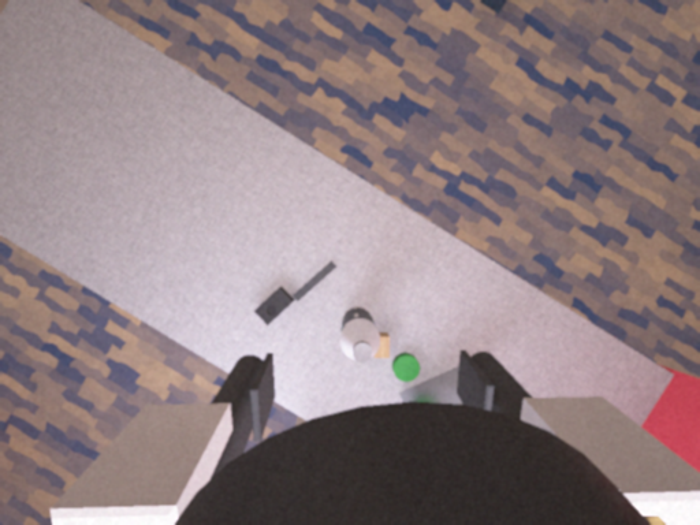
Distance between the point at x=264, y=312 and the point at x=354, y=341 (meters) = 0.25
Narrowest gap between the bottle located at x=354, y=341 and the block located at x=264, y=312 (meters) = 0.11
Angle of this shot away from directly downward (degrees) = 1
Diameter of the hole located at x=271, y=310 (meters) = 0.02
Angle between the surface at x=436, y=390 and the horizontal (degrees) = 90
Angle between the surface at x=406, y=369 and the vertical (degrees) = 90
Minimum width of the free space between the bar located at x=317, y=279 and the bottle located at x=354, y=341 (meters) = 0.09
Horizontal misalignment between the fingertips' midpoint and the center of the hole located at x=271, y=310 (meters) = 0.18
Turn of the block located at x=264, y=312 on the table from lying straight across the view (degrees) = 43
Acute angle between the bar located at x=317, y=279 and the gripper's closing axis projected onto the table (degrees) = 41
